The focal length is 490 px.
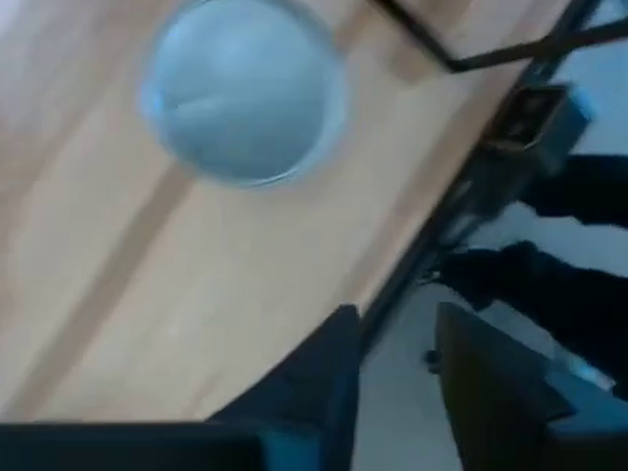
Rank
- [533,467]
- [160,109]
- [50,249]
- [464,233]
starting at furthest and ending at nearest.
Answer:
1. [464,233]
2. [50,249]
3. [160,109]
4. [533,467]

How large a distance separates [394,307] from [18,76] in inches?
9.22

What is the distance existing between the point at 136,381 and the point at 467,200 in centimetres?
22.2

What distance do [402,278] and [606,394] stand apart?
0.245 meters

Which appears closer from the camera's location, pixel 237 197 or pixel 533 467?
pixel 533 467

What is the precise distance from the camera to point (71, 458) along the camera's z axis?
37 millimetres

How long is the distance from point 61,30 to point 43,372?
0.555 feet

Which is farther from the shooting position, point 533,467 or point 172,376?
point 172,376

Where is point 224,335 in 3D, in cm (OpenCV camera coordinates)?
(-5.1, 5.8, 28.5)

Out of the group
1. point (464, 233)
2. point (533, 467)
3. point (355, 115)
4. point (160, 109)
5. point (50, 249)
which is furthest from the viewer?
point (464, 233)

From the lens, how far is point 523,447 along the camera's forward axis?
0.204 ft

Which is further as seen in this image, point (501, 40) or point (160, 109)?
point (501, 40)

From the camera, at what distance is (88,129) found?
0.245 meters

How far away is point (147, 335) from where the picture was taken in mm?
273

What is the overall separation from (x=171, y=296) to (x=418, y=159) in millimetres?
163

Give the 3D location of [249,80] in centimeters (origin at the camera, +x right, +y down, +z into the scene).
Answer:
(-2.1, -5.3, 16.9)

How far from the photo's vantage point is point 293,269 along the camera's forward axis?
0.944ft

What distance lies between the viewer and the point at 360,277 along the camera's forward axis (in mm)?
300

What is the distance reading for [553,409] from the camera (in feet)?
0.193

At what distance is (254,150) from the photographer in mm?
174

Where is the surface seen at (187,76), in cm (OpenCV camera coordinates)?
(-4.0, -5.1, 16.2)

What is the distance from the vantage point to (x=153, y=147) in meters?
0.254

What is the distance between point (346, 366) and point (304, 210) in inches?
8.25
